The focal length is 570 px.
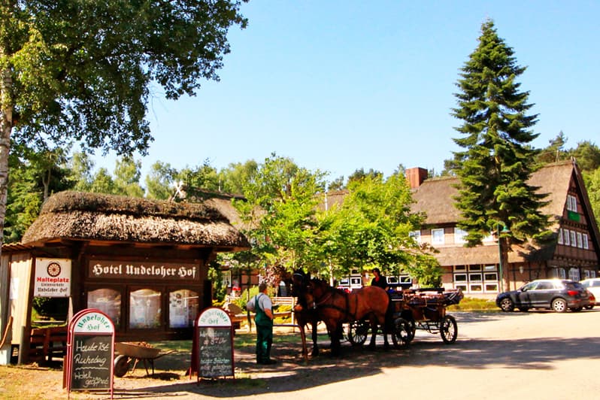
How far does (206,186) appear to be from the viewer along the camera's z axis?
31.2 meters

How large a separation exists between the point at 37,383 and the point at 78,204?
3400mm

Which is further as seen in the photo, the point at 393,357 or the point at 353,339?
the point at 353,339

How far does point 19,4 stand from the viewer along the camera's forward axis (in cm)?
1271

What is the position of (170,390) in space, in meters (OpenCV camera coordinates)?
(-2.29, 3.36, 10.09)

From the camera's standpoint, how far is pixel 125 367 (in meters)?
11.4

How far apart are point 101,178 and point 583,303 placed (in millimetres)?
49881

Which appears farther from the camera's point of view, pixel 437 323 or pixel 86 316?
pixel 437 323

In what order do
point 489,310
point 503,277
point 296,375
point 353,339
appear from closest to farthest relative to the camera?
point 296,375, point 353,339, point 489,310, point 503,277

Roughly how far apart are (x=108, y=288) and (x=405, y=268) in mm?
17632

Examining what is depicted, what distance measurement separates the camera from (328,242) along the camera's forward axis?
21.5 metres

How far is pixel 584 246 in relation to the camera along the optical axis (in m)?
47.7

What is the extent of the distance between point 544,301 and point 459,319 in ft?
19.8

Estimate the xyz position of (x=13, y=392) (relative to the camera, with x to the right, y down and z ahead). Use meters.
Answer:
(-4.87, 3.26, 9.72)

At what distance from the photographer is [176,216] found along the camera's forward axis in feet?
39.6

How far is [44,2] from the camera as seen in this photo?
41.3ft

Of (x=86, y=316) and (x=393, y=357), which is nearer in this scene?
(x=86, y=316)

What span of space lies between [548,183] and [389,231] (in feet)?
89.2

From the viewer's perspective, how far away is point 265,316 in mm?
12688

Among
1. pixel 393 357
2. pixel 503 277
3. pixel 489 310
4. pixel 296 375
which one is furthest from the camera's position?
pixel 503 277

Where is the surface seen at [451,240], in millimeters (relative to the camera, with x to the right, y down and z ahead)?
(12374, 3347, 46719)

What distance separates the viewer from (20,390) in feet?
32.3

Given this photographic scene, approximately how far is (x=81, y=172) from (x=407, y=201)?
41055 millimetres
